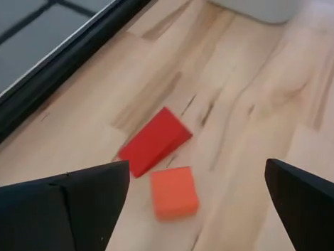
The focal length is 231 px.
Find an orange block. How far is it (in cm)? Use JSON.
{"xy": [174, 192], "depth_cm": 15.5}
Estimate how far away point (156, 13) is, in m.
0.300
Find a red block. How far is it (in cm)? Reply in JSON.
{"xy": [153, 140], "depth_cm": 19.5}
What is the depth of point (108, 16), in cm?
27.5
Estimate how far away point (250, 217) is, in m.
0.178
